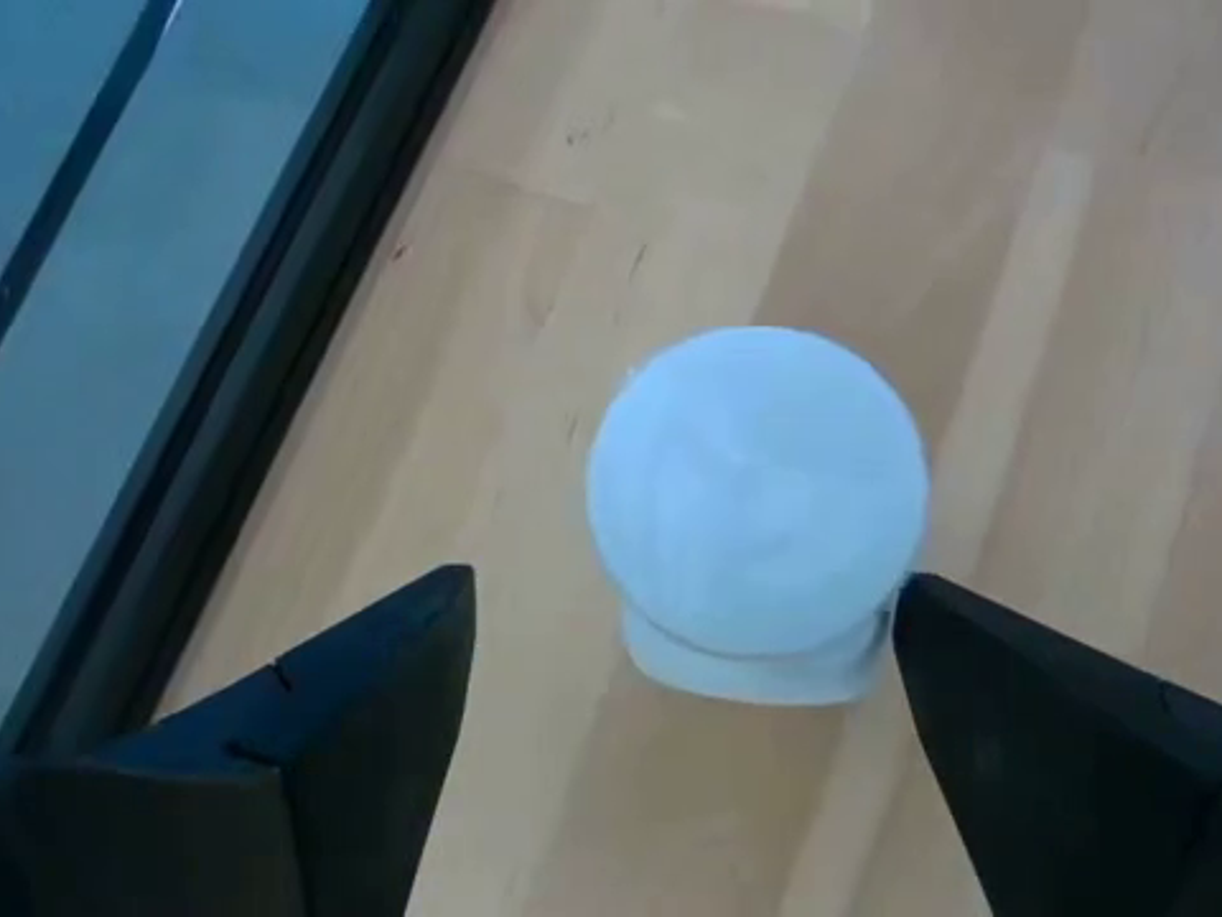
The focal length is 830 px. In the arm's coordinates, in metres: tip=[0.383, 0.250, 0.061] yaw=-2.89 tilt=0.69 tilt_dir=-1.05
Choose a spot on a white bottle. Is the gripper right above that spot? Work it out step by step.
White bottle: at (759, 510)
Where the gripper would land: (689, 610)
Error right in the image ≈ 0.011 m
Error up in the image ≈ 0.008 m
Image right, in the arm's axes = (cos(yaw), sin(yaw)) = (cos(-2.89), sin(-2.89)) = (-0.969, -0.249)
Image up, in the arm's axes = (-sin(yaw), cos(yaw)) = (0.249, -0.969)
Move = error right × image right + error up × image up = 0.011 × (-0.969, -0.249) + 0.008 × (0.249, -0.969) = (-0.009, -0.010) m
New position = tip + move = (0.383, 0.250) + (-0.009, -0.010) = (0.374, 0.240) m
Length of the move = √((-0.009)² + (-0.010)²) = 0.013 m
Lined up (within 0.02 m)? 0.013 < 0.02, so yes
